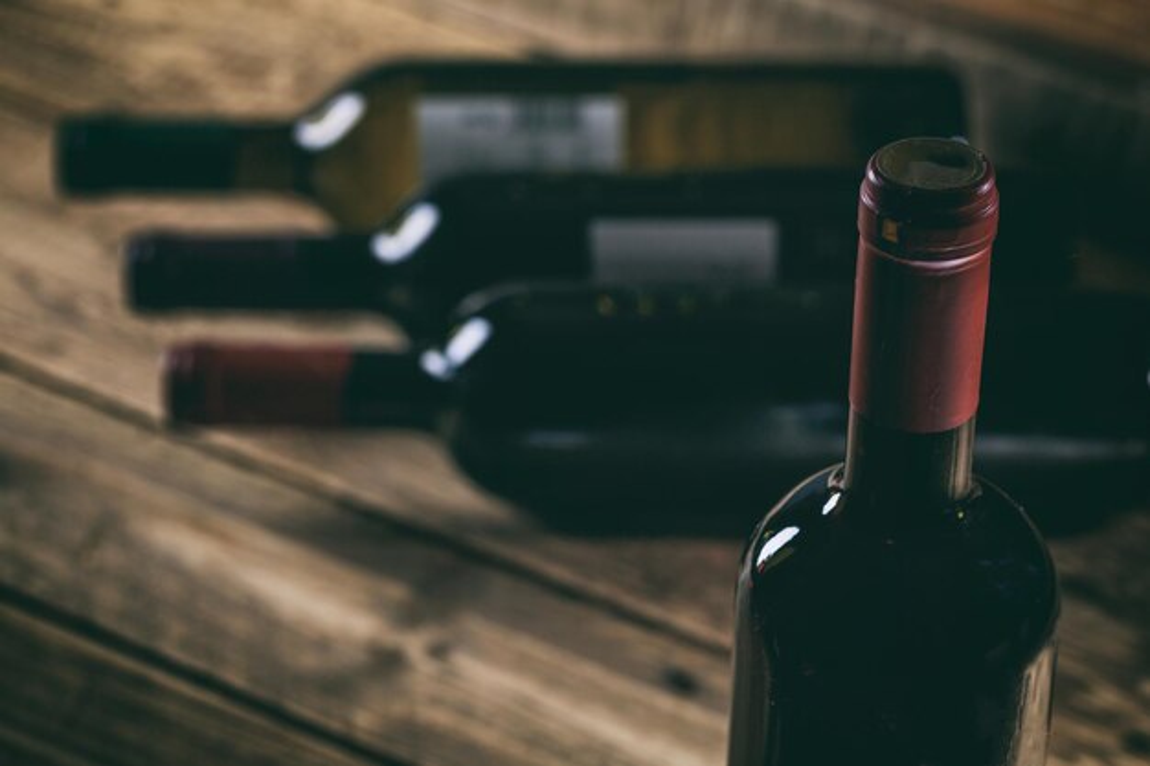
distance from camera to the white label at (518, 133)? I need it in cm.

86.0 cm

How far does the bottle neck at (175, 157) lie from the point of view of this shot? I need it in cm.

87.1 cm

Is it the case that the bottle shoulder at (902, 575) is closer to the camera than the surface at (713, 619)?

yes

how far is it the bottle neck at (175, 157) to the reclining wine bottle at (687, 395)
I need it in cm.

20.8 cm

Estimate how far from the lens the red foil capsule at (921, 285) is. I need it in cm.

55.7 cm

